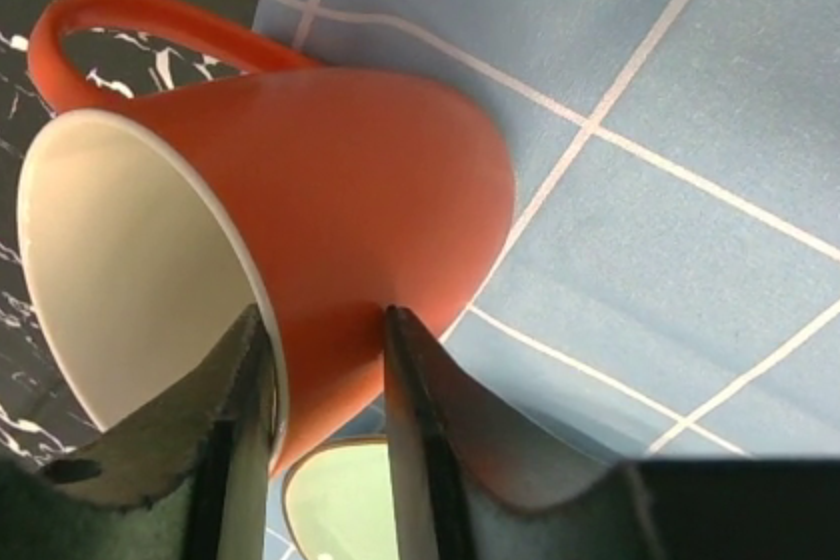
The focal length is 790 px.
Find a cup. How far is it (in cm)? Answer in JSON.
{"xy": [311, 193], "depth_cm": 14.0}
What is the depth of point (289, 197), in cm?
13.6
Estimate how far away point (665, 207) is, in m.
0.210
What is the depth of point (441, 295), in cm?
16.9
